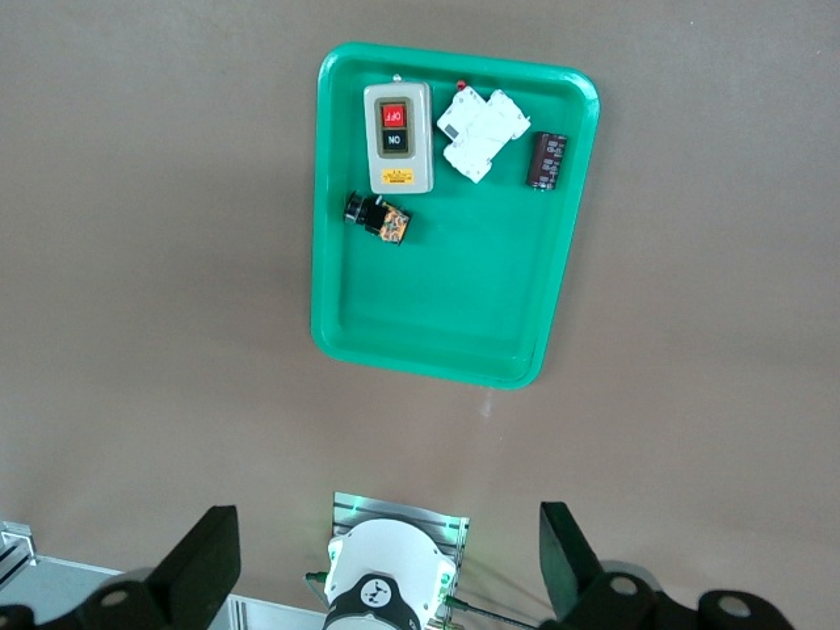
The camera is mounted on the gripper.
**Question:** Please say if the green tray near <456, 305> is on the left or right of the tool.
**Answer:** Right, as far as I can tell.

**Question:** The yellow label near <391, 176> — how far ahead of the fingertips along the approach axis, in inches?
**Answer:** Close to 13.4 inches.

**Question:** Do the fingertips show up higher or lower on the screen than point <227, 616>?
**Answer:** The fingertips are higher in the photo.

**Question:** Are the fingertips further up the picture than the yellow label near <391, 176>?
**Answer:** No.

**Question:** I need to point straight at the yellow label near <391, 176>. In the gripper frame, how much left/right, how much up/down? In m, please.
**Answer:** Move 0.021 metres left and 0.172 metres up.

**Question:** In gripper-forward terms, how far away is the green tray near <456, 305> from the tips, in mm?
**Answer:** 421 millimetres more.

